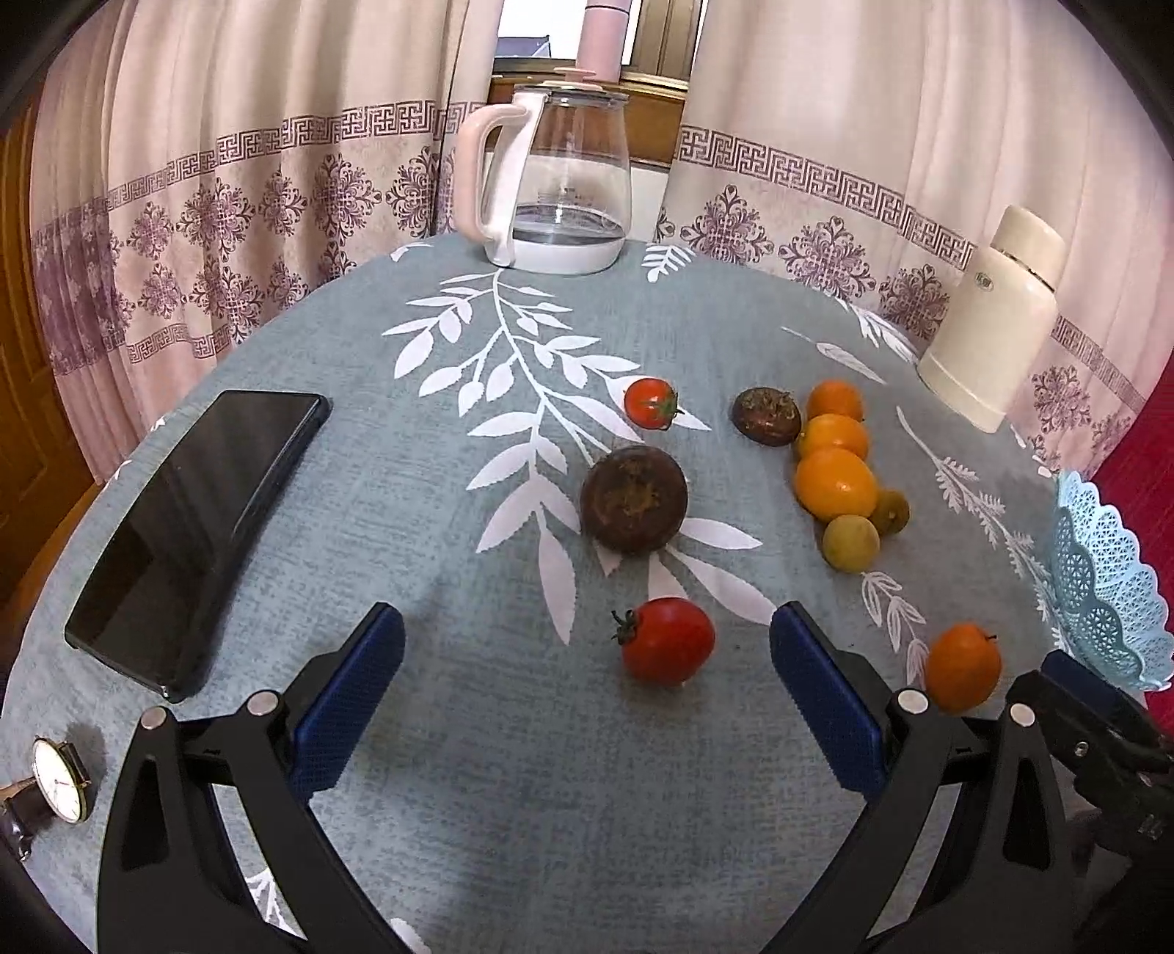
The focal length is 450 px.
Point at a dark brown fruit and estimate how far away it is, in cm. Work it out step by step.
Position in the image: (633, 498)
Endpoints: (633, 446), (633, 554)
Span in the image = 554 - 446 = 108 px
Real span ≈ 4.2 cm
Depth = focal length × real span / span in the image = 450 × 4.2 / 108 = 17.5 cm
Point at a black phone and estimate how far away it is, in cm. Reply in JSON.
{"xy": [230, 498], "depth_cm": 14.6}
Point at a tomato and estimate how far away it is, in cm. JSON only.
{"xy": [666, 637], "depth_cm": 12.7}
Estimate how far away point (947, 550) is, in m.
0.199
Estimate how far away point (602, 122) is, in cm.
31.8
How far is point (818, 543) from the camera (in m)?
0.192
